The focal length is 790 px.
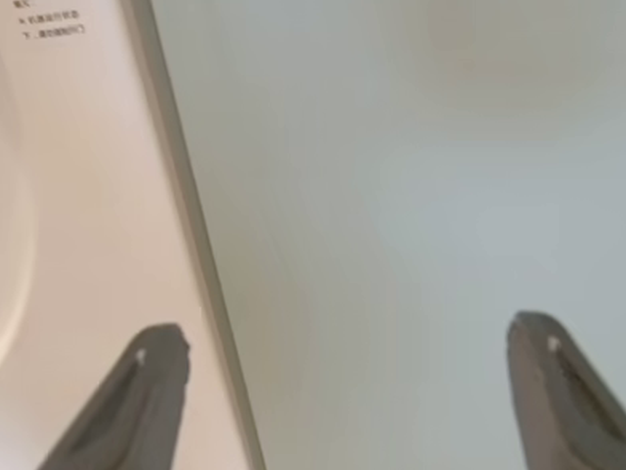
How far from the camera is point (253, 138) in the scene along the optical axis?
0.362 m

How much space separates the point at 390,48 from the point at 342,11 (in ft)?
0.084

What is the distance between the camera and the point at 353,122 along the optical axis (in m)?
0.353

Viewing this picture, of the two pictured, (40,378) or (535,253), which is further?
(40,378)

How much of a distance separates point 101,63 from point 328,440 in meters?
0.252

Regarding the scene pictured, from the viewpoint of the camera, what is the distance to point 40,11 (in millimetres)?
337

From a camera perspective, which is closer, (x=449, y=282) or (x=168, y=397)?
(x=168, y=397)

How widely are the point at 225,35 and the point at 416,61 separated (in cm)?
8.2

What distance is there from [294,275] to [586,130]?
0.522 ft

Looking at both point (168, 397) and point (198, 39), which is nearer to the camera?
point (168, 397)

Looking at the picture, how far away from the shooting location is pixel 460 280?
395 millimetres

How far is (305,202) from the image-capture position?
377 millimetres

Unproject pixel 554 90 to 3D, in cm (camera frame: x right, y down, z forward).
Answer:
(10.5, -6.3, 33.7)

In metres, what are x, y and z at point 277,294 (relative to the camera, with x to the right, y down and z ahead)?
(-0.020, 0.032, 0.409)

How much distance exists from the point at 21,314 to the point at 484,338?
0.828 ft

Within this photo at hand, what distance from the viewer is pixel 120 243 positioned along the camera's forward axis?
0.400m

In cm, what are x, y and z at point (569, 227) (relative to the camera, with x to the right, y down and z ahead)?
(12.3, -0.3, 37.3)

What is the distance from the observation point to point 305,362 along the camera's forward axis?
1.417 ft

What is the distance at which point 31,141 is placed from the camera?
372mm

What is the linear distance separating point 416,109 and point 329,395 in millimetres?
181

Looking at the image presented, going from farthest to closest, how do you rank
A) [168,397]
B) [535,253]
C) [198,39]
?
[535,253] → [198,39] → [168,397]

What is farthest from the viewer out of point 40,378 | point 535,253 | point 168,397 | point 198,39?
point 40,378

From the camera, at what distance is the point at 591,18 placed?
1.046 ft
